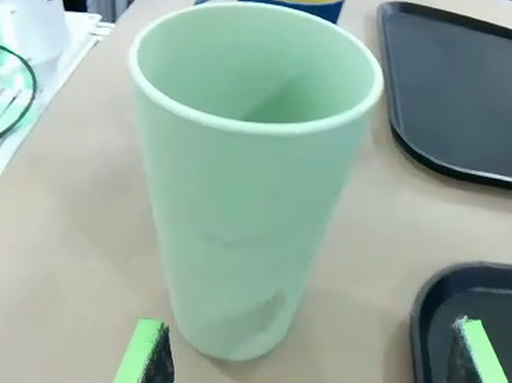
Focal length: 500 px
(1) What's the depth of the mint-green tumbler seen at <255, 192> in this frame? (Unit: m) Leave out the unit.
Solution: 0.157
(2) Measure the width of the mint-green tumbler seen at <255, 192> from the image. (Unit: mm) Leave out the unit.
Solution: 74
